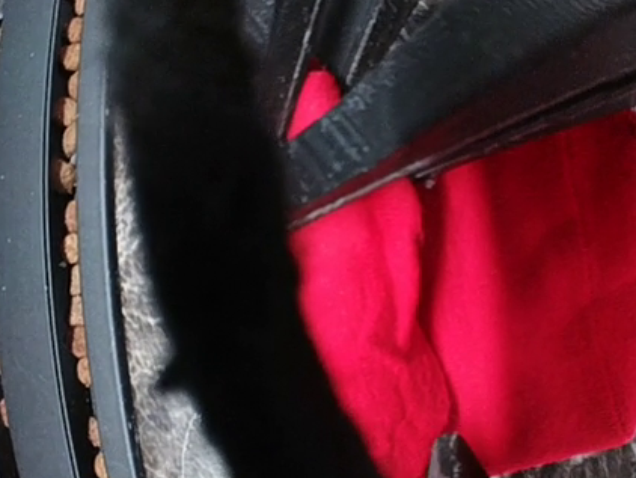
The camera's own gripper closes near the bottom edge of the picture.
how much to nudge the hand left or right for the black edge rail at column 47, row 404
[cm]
left by 7.7 cm
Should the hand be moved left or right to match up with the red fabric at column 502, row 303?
right
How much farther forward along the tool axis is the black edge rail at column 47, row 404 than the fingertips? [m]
about 0.022 m
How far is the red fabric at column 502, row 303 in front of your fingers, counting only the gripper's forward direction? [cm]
about 2.8 cm
